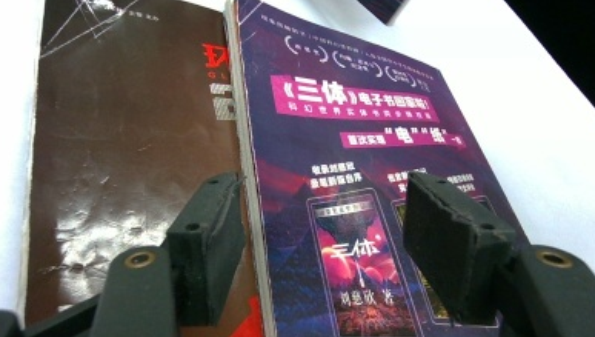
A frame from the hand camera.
Let me know the depth of point [569, 268]. [inches]

2.4 inches

Which of these two is further from the camera: point [168, 94], point [214, 316]?

point [168, 94]

Say the depth of point [302, 325]. [inches]

4.6 inches

